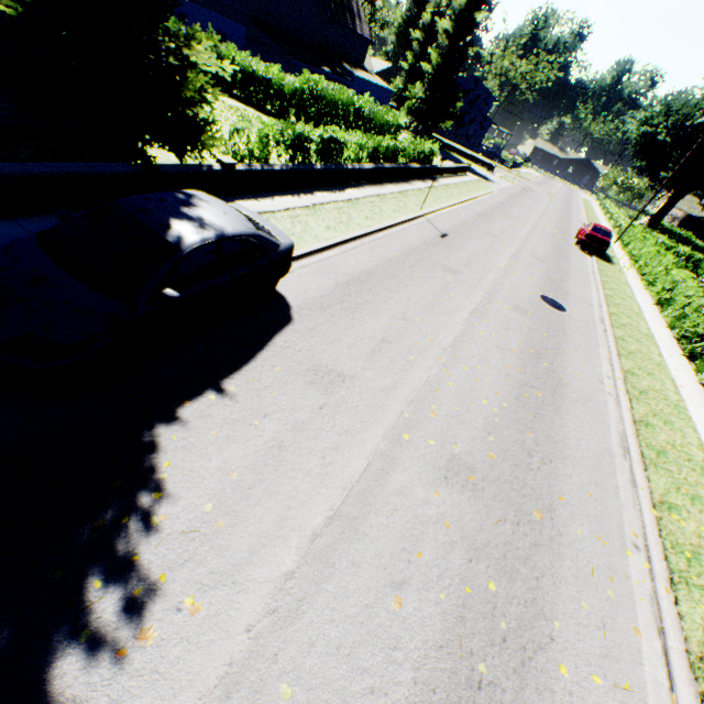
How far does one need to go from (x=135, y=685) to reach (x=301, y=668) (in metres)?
1.33

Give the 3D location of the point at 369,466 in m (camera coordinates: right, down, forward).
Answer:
(0.24, 1.64, 5.02)

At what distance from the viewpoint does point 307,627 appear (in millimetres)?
3398

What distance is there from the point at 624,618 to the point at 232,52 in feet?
102

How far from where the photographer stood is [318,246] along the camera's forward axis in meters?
9.80

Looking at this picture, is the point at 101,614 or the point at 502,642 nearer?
the point at 101,614

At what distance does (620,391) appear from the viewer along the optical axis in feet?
31.0

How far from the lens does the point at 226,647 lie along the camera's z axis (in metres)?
3.10

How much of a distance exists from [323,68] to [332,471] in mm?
38614

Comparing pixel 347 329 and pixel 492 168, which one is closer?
pixel 347 329

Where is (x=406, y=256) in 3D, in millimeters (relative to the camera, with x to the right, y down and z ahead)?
(1834, -3206, 11859)

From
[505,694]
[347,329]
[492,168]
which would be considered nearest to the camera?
[505,694]

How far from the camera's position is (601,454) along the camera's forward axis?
23.5ft

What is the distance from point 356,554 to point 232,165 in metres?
10.3

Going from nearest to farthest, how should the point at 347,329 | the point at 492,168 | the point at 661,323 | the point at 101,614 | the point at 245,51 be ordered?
1. the point at 101,614
2. the point at 347,329
3. the point at 661,323
4. the point at 245,51
5. the point at 492,168

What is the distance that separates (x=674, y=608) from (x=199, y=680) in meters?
6.09

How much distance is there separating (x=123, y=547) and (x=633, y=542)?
283 inches

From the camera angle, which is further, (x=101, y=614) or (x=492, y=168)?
(x=492, y=168)

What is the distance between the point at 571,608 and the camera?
4.46 m

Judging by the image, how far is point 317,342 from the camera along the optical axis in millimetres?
6762

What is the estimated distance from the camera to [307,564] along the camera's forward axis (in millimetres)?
3809

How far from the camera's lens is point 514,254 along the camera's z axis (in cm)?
1700

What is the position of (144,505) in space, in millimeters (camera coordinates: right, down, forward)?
(-2184, 1616, 3707)
